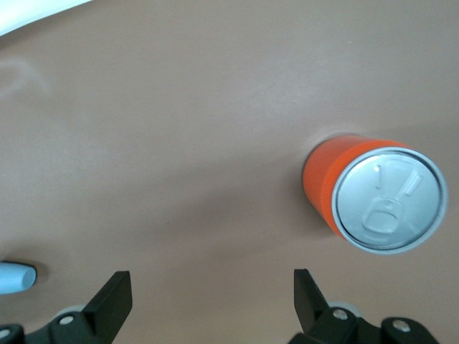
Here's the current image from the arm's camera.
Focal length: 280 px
Tell me the sideways distance I'd have to cover to line up with the grey pull-tab lid. (Unit: mm) No need to be exact. Answer: From here, 250 millimeters to the right.
What forward advance puts the fingertips level with the grey pull-tab lid (mm)? No need to be exact. Answer: 247 millimeters forward.
